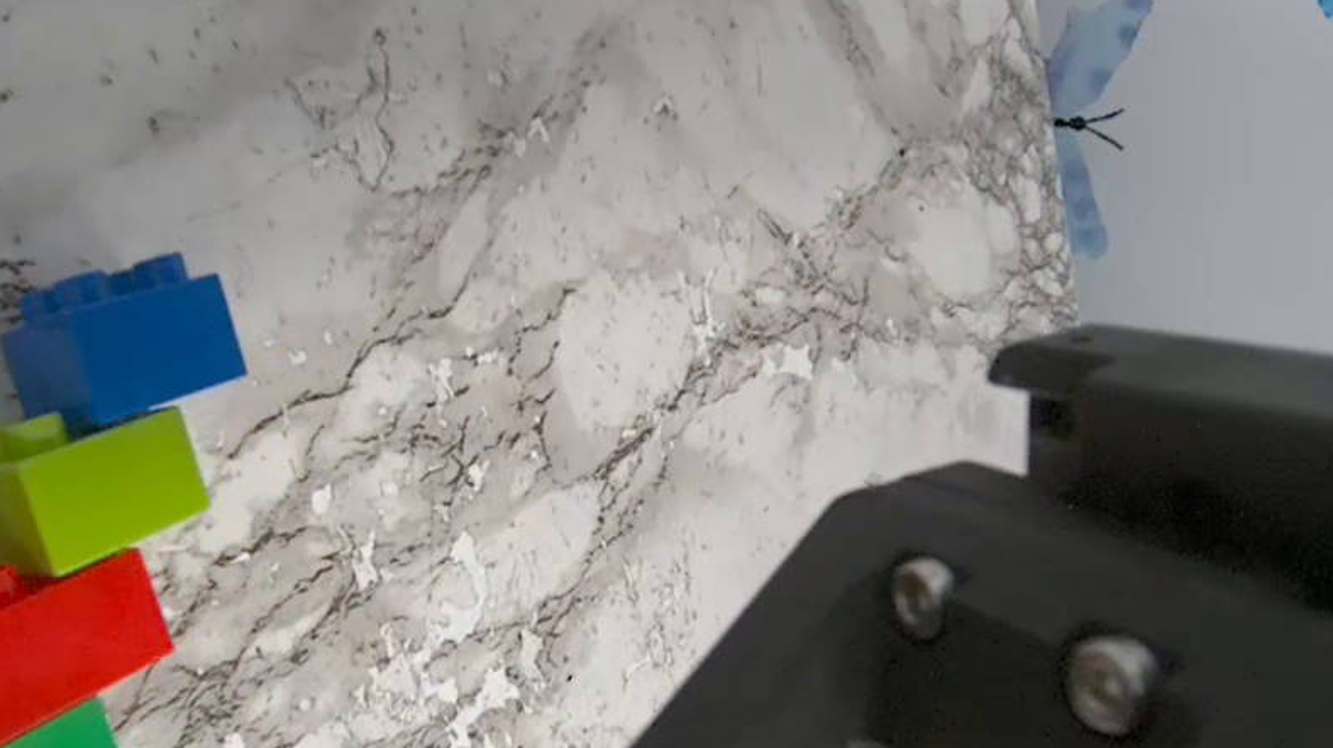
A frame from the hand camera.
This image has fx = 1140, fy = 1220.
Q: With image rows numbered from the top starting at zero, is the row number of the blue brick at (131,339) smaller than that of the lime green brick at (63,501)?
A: yes
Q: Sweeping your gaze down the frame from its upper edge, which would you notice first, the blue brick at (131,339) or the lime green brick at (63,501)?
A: the blue brick
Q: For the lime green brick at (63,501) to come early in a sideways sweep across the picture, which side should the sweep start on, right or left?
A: left
